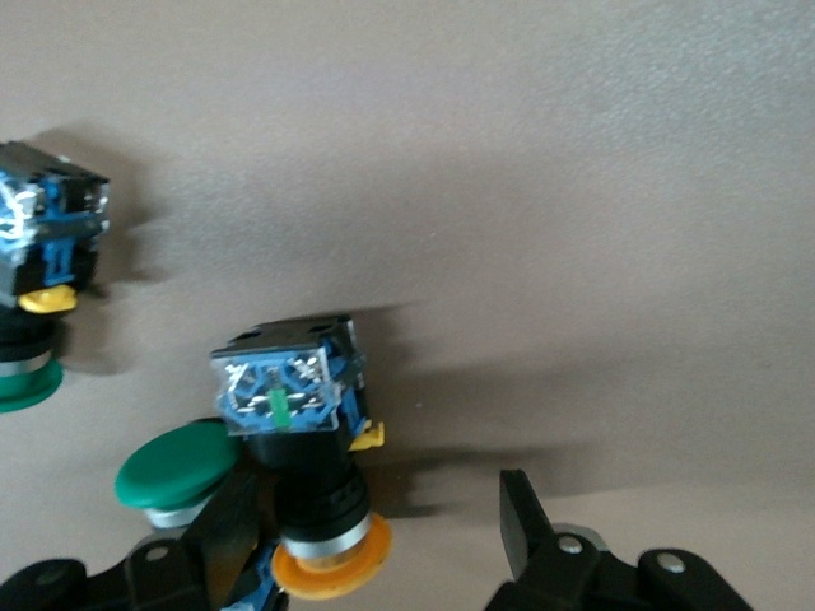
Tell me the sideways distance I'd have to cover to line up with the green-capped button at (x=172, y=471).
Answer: Approximately 6.0 cm left.
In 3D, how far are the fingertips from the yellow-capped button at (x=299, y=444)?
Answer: 4.0 cm from the fingertips.
